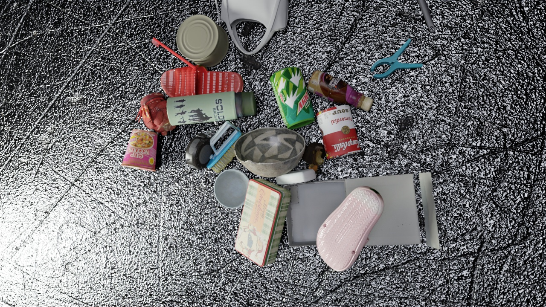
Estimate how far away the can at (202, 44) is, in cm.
108.5
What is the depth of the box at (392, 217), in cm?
95.2
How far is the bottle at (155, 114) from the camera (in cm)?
110.3
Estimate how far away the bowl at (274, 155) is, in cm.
99.7
